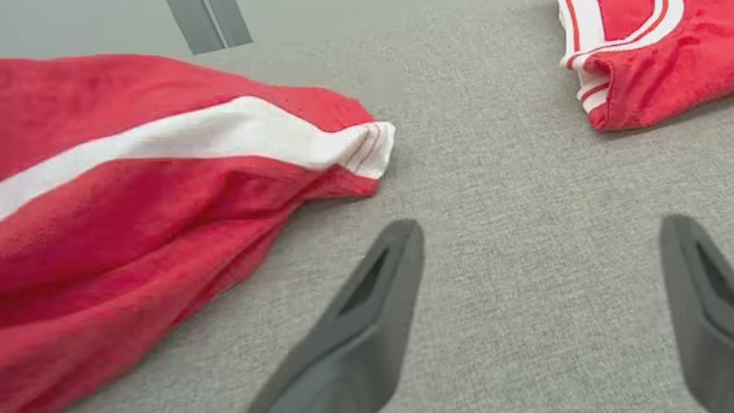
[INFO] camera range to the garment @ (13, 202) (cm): 24.4
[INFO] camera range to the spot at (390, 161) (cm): 30.0
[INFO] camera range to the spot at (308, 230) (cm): 27.6
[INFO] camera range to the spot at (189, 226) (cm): 25.9
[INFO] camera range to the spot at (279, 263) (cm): 26.5
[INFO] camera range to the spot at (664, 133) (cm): 26.5
